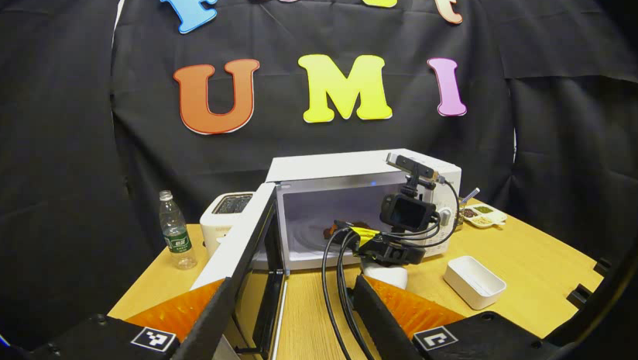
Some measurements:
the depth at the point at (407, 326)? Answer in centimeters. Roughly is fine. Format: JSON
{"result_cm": 9}
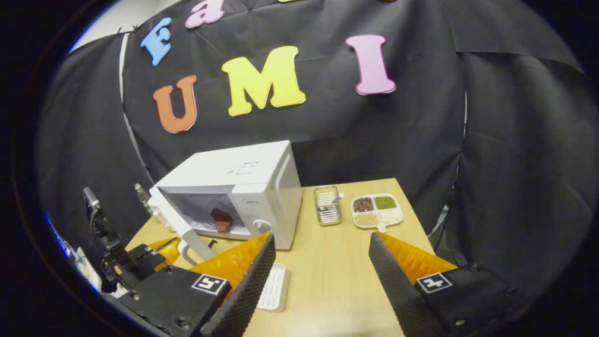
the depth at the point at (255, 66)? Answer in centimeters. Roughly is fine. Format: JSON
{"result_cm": 71}
